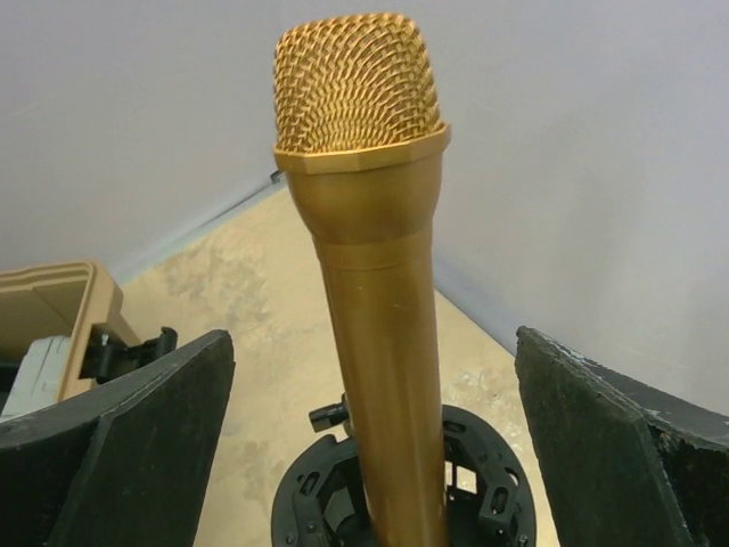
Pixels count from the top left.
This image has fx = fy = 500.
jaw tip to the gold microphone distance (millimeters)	69
